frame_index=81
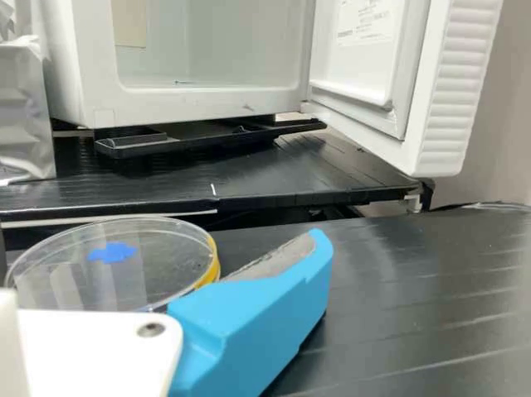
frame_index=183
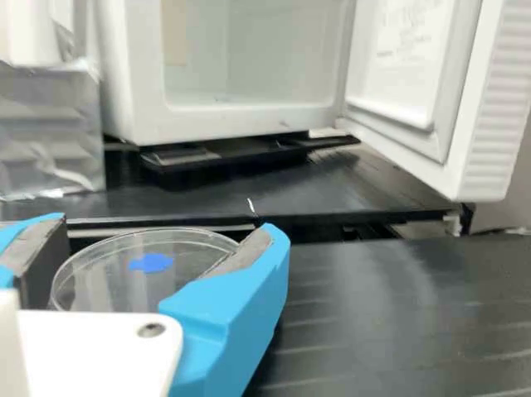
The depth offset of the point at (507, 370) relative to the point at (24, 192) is -0.188 meters.
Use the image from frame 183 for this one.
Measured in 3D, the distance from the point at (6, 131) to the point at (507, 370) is 0.373 meters.
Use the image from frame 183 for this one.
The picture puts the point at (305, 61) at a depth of 0.551 meters.
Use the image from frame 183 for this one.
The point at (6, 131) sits 0.306 meters from the camera.
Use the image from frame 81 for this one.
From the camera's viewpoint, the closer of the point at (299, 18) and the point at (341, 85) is the point at (341, 85).
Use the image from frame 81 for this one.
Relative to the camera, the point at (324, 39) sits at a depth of 0.441 meters.
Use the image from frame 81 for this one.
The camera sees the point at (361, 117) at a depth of 0.318 meters.
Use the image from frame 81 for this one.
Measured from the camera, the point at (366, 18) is 0.319 meters away.
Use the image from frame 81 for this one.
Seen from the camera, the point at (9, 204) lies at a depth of 0.276 meters.
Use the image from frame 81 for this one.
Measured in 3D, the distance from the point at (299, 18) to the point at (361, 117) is 0.252 meters.
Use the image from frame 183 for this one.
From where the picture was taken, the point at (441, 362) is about 0.140 meters away.
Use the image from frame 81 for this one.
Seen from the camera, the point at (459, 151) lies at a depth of 0.234 meters.
